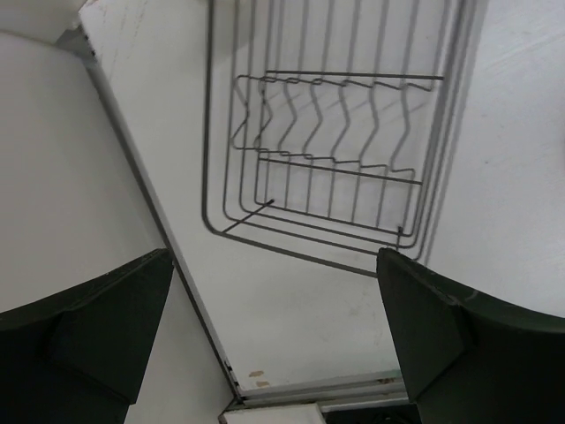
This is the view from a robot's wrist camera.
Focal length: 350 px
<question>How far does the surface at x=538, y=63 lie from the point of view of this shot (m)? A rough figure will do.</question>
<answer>Its depth is about 0.33m.</answer>
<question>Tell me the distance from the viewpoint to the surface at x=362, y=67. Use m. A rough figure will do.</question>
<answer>0.39m or so.</answer>
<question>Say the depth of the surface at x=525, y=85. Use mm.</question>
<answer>I'd say 335mm.</answer>
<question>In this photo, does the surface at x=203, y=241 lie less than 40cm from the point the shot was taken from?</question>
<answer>nope</answer>
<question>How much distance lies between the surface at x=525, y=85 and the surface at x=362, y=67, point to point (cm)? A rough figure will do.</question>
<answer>Roughly 16cm.</answer>
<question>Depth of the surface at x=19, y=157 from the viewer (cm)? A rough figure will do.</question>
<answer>About 51cm.</answer>
